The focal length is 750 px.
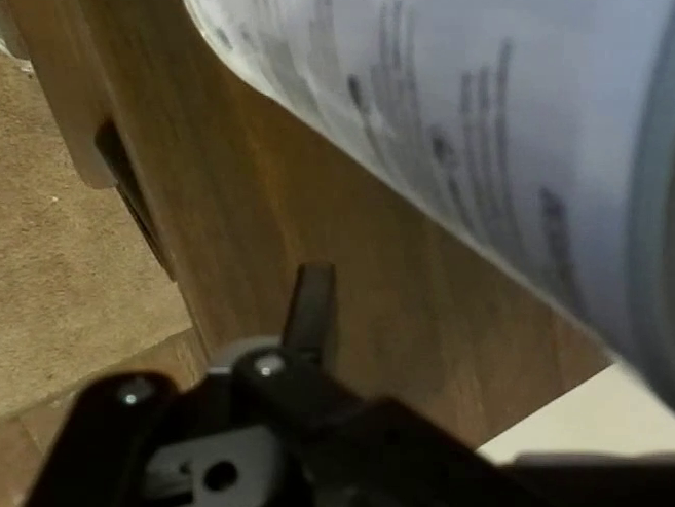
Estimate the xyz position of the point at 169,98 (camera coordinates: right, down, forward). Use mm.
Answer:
(-41, -38, 189)

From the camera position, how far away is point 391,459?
89 millimetres

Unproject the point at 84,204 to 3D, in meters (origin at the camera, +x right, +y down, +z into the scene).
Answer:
(-0.457, -0.091, 1.418)

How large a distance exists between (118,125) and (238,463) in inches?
4.04

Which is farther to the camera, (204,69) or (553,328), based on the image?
(553,328)

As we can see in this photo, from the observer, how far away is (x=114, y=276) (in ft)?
4.970

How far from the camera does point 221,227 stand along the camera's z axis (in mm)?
213

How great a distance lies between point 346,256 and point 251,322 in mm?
36

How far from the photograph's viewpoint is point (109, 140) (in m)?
0.549

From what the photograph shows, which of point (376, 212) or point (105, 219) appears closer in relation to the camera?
point (376, 212)

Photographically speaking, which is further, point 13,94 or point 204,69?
point 13,94

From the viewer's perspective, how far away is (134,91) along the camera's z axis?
0.605ft

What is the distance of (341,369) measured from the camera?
26.1 cm

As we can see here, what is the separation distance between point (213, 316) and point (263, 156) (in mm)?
50

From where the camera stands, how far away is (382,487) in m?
0.086

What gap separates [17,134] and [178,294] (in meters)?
0.464

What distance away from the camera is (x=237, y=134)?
20.2 centimetres
